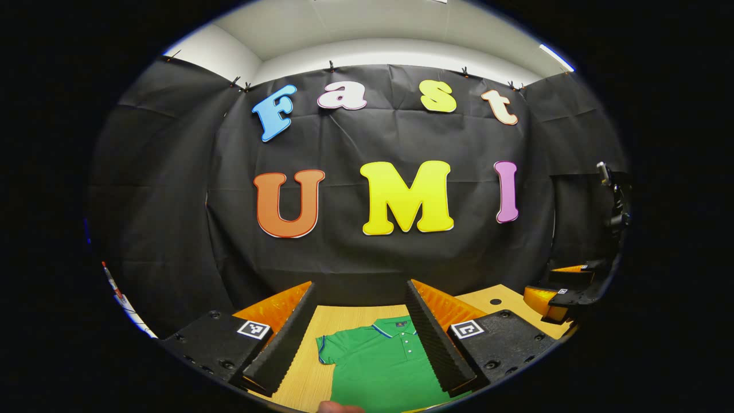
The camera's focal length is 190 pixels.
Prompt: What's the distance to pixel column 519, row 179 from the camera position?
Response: Depth: 62.3cm.

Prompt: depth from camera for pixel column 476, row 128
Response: Its depth is about 66.0cm.

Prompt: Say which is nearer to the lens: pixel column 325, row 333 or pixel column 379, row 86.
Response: Pixel column 325, row 333 sits closer.

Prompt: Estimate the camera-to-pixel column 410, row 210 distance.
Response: Somewhere near 67.7cm.

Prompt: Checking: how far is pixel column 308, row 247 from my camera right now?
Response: The depth is 66.5cm.

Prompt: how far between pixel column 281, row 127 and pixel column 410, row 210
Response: Around 73.0cm, point to point.

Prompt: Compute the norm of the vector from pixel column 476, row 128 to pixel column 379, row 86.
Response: It comes to 53.0cm.

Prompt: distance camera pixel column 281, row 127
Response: 73.0cm or so.

